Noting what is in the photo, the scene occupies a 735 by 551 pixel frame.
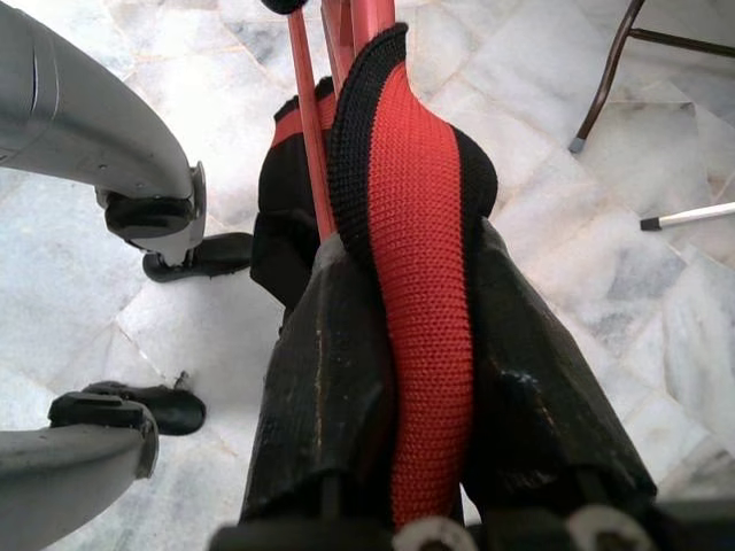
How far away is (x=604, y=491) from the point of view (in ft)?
0.22

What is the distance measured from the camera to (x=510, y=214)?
2.988ft

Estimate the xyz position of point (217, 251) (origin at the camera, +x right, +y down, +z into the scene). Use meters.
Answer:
(-0.247, -0.028, 0.769)

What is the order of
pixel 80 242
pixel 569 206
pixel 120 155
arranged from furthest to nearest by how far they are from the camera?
1. pixel 569 206
2. pixel 80 242
3. pixel 120 155

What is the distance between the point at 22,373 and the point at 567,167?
103.3 cm

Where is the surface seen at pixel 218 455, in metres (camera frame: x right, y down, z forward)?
(-0.234, 0.292, 0.732)

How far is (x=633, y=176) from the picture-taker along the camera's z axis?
95.9 centimetres

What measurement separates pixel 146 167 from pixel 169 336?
0.45 metres

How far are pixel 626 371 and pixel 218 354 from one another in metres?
0.74

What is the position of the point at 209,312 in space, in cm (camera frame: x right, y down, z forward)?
(-26.2, 7.3, 77.6)

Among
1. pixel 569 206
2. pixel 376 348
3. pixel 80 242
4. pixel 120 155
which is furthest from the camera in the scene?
pixel 569 206

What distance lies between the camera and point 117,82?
0.35 meters

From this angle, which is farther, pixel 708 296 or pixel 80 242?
pixel 708 296

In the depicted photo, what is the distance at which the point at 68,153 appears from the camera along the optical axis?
305 millimetres

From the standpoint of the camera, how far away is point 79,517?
345mm

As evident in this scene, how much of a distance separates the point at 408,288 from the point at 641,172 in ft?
3.55

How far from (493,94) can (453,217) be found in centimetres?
98.8

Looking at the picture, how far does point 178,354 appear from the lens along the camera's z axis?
0.76m

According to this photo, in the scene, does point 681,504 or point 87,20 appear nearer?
point 681,504

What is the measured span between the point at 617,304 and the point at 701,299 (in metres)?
0.18

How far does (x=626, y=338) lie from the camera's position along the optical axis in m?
0.89

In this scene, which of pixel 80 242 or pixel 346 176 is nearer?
pixel 346 176

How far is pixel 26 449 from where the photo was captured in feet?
1.01
